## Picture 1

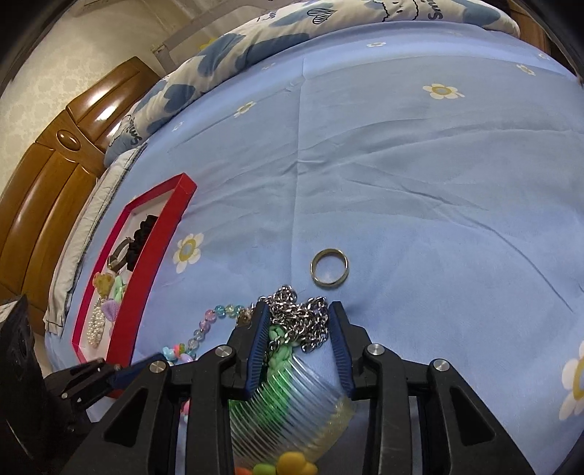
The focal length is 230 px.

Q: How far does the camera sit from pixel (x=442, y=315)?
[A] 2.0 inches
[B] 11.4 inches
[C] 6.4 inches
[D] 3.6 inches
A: [D] 3.6 inches
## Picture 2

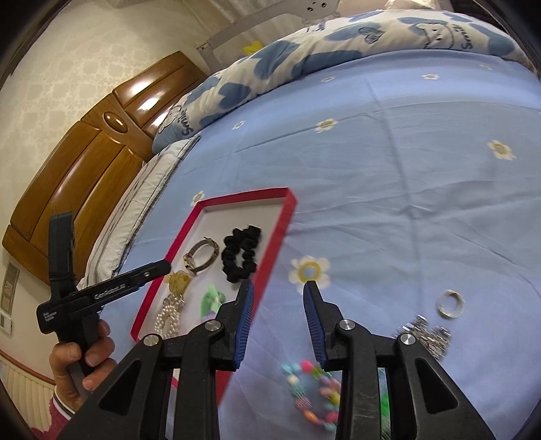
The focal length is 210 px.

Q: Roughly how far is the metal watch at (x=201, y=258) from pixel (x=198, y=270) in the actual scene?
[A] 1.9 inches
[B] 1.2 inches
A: [B] 1.2 inches
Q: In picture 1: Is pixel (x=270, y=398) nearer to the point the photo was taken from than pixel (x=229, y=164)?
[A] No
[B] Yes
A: [B] Yes
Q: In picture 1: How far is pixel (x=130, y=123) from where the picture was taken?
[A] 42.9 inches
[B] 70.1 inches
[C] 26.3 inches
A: [C] 26.3 inches
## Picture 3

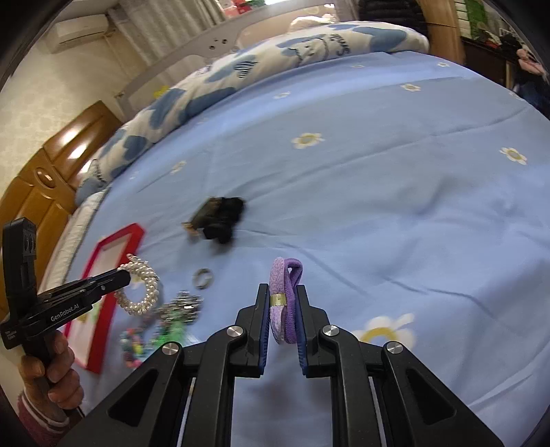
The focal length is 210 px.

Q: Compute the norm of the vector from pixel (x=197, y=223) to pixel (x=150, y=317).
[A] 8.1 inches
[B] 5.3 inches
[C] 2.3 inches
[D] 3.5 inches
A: [B] 5.3 inches
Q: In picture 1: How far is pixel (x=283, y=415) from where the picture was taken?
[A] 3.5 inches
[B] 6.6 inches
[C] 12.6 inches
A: [A] 3.5 inches
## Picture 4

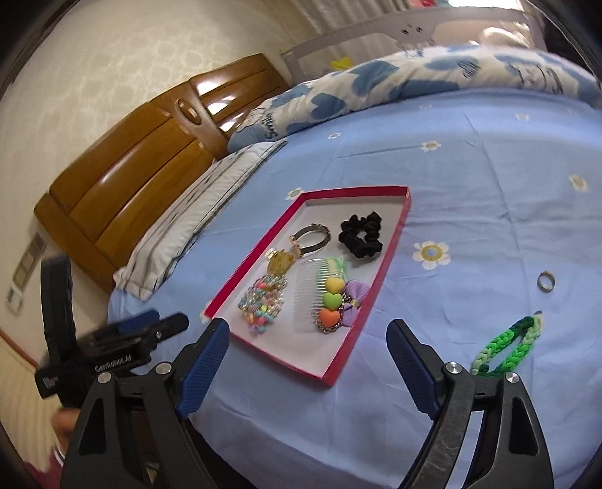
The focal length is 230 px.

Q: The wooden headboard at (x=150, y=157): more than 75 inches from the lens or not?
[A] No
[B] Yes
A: [A] No
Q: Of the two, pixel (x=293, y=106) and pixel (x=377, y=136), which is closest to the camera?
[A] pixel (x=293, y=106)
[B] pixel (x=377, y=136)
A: [B] pixel (x=377, y=136)
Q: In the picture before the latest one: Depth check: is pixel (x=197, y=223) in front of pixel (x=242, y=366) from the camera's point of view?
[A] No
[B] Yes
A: [A] No
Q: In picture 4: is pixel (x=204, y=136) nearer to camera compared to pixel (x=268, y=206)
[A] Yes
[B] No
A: [B] No
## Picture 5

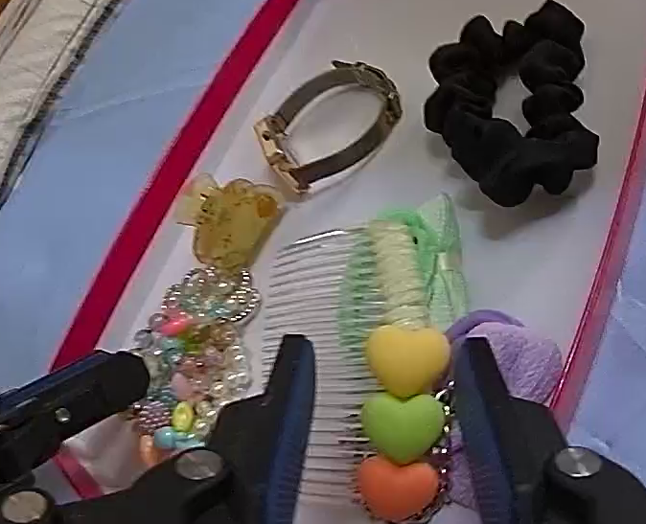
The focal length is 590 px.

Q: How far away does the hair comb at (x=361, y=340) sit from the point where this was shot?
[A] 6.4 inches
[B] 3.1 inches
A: [A] 6.4 inches
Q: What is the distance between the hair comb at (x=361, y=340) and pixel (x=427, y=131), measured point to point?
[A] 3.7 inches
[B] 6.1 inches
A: [A] 3.7 inches
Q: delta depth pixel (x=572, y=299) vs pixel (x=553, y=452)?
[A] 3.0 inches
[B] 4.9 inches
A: [A] 3.0 inches
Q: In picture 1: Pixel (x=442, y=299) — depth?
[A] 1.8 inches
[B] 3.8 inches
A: [B] 3.8 inches
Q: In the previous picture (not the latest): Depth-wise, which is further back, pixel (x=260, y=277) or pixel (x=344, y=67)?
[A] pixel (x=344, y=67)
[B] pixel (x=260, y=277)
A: [A] pixel (x=344, y=67)
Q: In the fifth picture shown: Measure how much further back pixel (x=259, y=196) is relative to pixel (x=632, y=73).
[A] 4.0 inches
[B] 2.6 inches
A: [B] 2.6 inches
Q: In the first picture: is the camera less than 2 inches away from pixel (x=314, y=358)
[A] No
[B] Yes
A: [A] No
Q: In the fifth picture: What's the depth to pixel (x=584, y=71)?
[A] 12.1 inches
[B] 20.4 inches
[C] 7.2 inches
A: [C] 7.2 inches
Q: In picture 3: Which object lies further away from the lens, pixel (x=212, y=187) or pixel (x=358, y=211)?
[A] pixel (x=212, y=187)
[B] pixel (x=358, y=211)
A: [A] pixel (x=212, y=187)
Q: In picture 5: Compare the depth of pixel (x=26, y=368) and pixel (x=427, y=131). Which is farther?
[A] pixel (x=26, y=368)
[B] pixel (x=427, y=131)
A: [A] pixel (x=26, y=368)
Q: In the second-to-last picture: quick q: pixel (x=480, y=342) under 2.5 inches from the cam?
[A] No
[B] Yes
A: [A] No
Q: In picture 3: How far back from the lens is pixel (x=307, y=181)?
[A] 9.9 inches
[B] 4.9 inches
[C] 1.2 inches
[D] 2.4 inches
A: [A] 9.9 inches
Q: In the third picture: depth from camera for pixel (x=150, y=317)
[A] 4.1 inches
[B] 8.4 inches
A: [B] 8.4 inches
